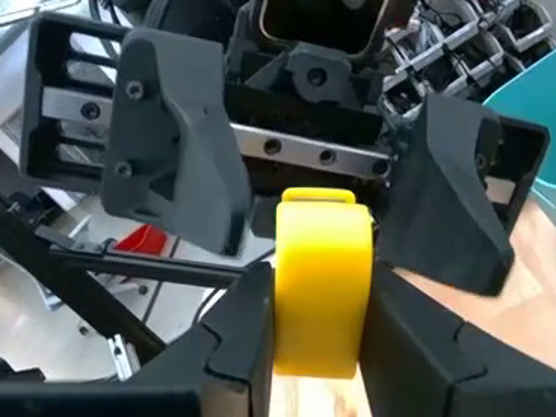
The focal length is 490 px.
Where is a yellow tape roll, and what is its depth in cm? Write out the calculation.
Pixel: (324, 224)
Edge pixels: (324, 189), (324, 376)
Apparent span = 376 − 189 = 187 px
True span ≈ 3.8 cm
Depth = focal length × true span / apparent span = 490 × 3.8 / 187 = 10.0 cm
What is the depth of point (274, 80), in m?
0.18
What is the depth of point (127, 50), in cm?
14.3
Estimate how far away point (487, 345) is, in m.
0.07
